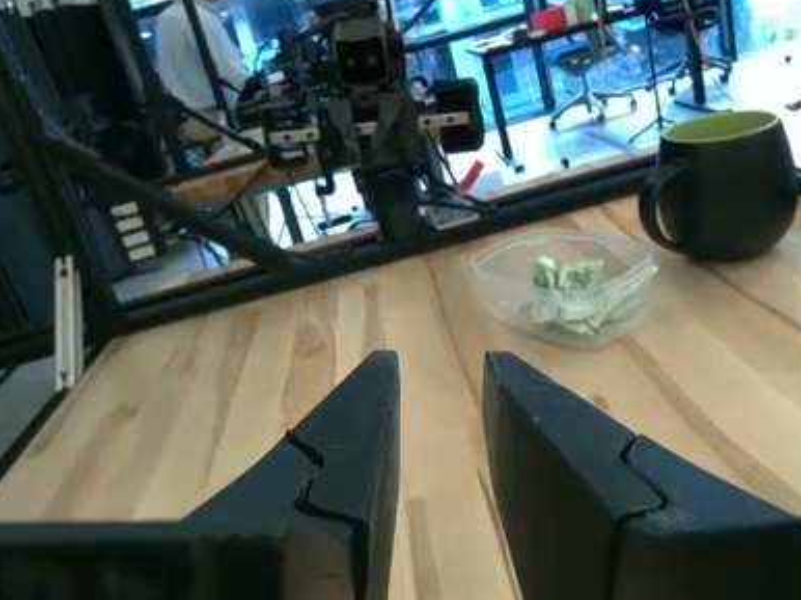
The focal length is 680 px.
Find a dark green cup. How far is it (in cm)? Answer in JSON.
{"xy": [719, 200], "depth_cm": 50.6}
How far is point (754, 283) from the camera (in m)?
0.500
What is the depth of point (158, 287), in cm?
84.8
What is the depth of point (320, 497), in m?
0.063
